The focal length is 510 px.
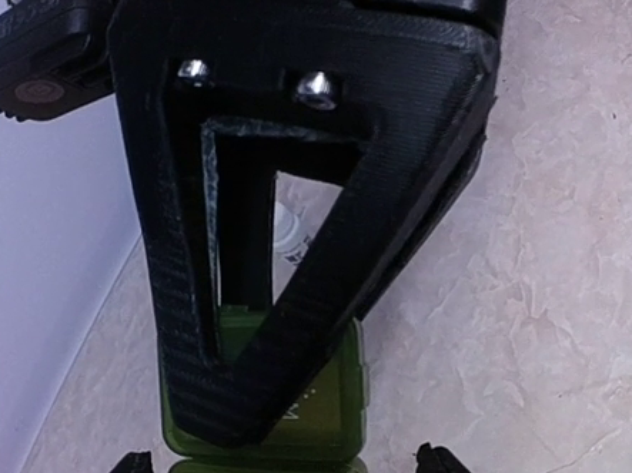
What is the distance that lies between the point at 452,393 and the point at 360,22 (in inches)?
10.55

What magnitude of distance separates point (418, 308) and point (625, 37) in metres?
0.297

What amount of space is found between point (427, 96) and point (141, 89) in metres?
0.046

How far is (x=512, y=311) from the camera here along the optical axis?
0.299m

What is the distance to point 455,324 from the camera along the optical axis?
0.317 m

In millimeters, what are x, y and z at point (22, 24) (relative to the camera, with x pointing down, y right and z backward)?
(-58, -79, -112)

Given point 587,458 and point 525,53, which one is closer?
point 587,458

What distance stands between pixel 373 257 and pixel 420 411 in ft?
0.834

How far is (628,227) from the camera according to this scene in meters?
0.280

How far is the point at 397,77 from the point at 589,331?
0.256 m

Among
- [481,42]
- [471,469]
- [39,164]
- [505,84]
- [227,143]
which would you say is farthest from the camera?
[39,164]

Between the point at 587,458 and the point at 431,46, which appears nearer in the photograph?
the point at 431,46

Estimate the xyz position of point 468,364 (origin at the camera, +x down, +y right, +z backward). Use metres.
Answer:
(0.079, 0.095, -0.296)

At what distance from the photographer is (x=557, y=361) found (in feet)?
0.867

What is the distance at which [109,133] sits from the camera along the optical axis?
62.7cm

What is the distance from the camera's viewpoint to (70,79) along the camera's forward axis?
0.124 metres

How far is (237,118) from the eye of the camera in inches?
3.27

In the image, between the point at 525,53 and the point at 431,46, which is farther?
the point at 525,53

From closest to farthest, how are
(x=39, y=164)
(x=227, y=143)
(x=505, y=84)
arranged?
1. (x=227, y=143)
2. (x=505, y=84)
3. (x=39, y=164)

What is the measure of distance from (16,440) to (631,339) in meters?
0.650

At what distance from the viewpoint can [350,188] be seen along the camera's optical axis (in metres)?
0.072

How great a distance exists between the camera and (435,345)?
317 mm

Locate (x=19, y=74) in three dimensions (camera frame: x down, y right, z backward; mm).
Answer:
(-45, -82, -119)
